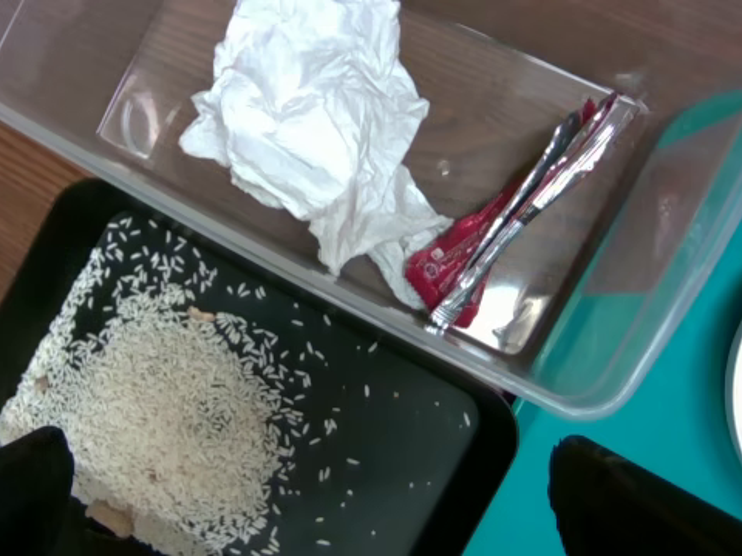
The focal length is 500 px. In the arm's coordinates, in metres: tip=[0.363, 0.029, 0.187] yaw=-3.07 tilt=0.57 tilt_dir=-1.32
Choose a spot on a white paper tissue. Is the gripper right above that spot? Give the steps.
White paper tissue: at (314, 108)
Going straight down, the gripper lands at: (351, 372)
Gap right in the image: about -0.018 m
Gap up in the image: about 0.142 m
Image right, in the arm's axes = (cos(yaw), sin(yaw)) = (cos(-3.07), sin(-3.07)) = (-0.997, -0.072)
Image up, in the arm's axes = (-sin(yaw), cos(yaw)) = (0.072, -0.997)
Move = gap right * image right + gap up * image up = -0.018 * (-0.997, -0.072) + 0.142 * (0.072, -0.997) = (0.028, -0.140) m
New position = tip + move = (0.363, 0.029) + (0.028, -0.140) = (0.391, -0.111) m
Distance to move = sqrt(0.028^2 + (-0.140)^2) = 0.143 m
Lined up (within 0.02 m)? 0.143 >= 0.02, so no
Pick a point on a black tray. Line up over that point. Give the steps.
Black tray: at (402, 433)
Going straight down, the gripper lands at: (351, 372)
Gap right in the image: about 0.029 m
Gap up in the image: about -0.033 m
Image right, in the arm's axes = (cos(yaw), sin(yaw)) = (cos(-3.07), sin(-3.07)) = (-0.997, -0.072)
Image up, in the arm's axes = (-sin(yaw), cos(yaw)) = (0.072, -0.997)
Move = gap right * image right + gap up * image up = 0.029 * (-0.997, -0.072) + (-0.033) * (0.072, -0.997) = (-0.031, 0.031) m
New position = tip + move = (0.363, 0.029) + (-0.031, 0.031) = (0.332, 0.060) m
Distance to move = sqrt((-0.031)^2 + 0.031^2) = 0.044 m
Lined up before moving (within 0.02 m)? 0.044 >= 0.02, so no
